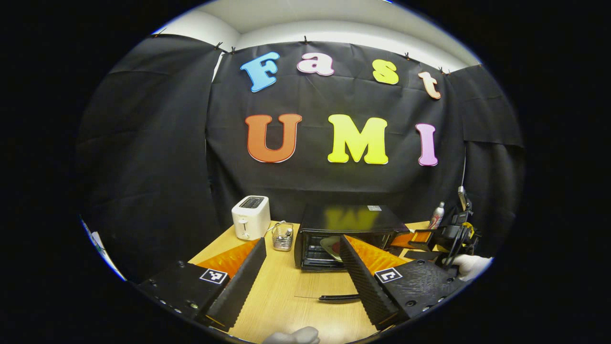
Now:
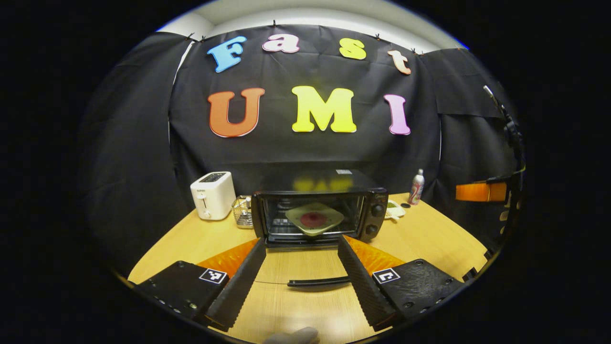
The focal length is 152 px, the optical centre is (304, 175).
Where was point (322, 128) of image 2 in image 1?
[356, 159]
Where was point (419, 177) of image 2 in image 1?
[439, 209]
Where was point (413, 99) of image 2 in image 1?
[441, 126]
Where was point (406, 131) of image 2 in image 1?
[434, 162]
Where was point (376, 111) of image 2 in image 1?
[407, 142]
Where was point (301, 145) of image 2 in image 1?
[335, 175]
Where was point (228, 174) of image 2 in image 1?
[266, 199]
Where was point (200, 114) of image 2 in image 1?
[237, 135]
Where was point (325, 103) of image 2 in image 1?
[360, 134]
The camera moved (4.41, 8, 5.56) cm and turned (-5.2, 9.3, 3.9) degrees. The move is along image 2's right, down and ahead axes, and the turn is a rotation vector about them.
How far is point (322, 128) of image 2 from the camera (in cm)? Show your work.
In image 1: (356, 159)
Lens distortion: too large to triangulate
Depth: about 69.3 cm
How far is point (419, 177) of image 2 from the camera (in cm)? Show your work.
In image 1: (439, 209)
Lens distortion: too large to triangulate
Depth: about 50.9 cm
